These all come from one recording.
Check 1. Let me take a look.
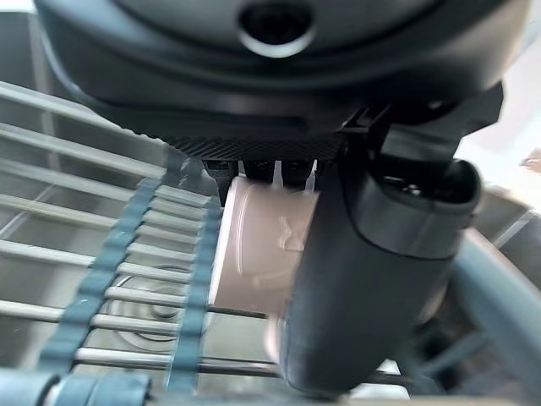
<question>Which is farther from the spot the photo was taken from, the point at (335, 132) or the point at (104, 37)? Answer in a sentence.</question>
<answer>The point at (335, 132) is further away.</answer>
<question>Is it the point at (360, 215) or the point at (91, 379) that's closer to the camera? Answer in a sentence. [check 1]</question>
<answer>Pretty sure it's the point at (360, 215).</answer>
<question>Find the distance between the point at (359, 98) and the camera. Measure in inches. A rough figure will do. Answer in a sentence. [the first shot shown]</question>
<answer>I'd say 2 inches.</answer>
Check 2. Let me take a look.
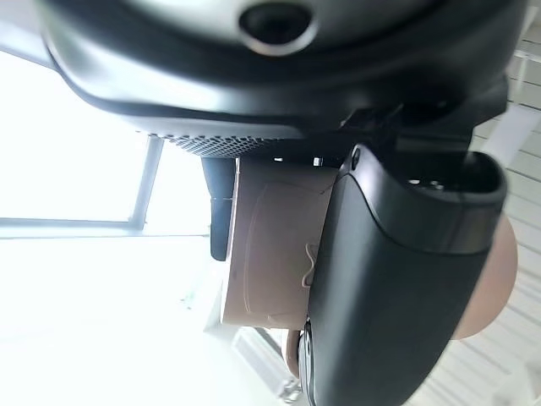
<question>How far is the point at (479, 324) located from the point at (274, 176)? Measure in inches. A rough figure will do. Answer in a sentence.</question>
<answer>My estimate is 4 inches.</answer>
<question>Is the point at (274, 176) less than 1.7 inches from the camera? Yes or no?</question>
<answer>No</answer>
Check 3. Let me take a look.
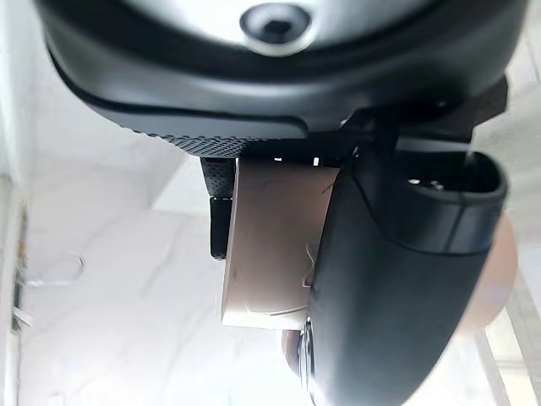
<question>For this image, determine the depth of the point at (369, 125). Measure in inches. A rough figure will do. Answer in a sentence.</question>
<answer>The depth is 2 inches.</answer>
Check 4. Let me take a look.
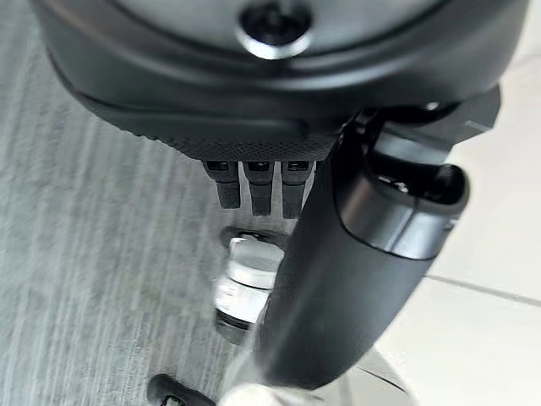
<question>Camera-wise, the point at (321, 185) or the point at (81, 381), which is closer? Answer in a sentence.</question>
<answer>It's the point at (321, 185).</answer>
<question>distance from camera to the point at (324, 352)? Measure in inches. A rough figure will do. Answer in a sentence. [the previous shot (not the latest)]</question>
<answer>That's 3 inches.</answer>
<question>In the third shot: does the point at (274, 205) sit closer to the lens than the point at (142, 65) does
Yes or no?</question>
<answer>No</answer>
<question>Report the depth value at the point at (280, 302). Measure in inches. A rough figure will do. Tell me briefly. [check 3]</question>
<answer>About 4 inches from the camera.</answer>
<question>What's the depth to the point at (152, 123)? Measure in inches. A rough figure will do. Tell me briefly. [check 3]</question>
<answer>2 inches from the camera.</answer>
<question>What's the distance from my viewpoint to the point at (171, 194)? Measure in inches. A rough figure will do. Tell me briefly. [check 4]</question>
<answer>Approximately 22 inches.</answer>
